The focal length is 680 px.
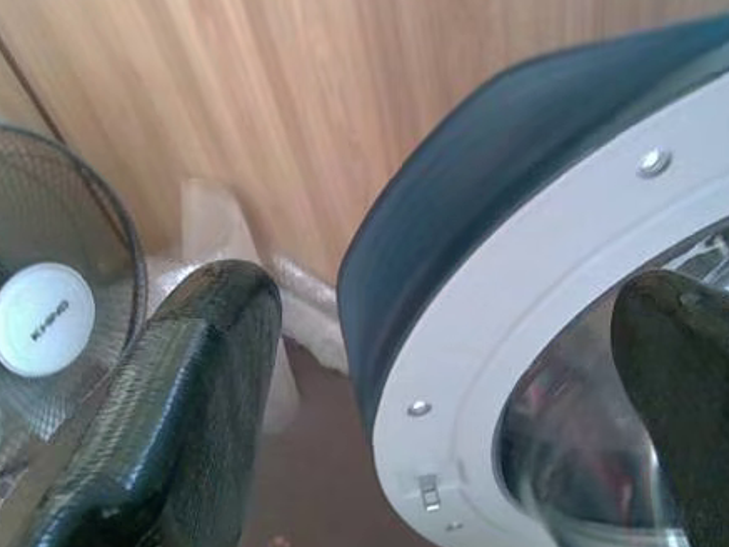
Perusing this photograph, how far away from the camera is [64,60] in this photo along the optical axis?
0.907m

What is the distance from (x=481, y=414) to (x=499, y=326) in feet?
0.223

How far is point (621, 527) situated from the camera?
1.065 feet

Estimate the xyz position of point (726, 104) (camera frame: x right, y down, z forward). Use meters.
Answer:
(0.131, -0.061, 0.236)

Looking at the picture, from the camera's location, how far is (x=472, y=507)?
42.3 cm

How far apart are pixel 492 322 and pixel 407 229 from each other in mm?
59

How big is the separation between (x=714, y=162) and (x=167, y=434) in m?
0.252

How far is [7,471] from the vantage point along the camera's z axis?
2.305 ft

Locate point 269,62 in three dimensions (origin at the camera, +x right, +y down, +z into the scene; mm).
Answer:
(-103, -231, 751)

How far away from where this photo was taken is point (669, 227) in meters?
0.275

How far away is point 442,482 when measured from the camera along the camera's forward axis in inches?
15.80

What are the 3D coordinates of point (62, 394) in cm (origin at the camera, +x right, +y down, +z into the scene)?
(-30.5, 12.3, 71.5)

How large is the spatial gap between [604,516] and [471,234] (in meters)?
0.163

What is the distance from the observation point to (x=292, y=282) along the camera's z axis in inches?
38.24

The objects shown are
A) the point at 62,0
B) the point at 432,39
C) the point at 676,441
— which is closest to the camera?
the point at 676,441

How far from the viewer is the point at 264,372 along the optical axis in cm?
9.9

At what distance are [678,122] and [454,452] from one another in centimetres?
21.8

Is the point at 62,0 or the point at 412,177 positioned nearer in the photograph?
the point at 412,177

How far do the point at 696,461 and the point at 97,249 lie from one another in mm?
737

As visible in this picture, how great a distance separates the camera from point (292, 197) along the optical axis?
89.4cm

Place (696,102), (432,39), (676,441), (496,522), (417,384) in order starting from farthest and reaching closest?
(432,39), (496,522), (417,384), (696,102), (676,441)

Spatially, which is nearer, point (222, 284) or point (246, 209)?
point (222, 284)

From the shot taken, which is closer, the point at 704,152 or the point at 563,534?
the point at 704,152
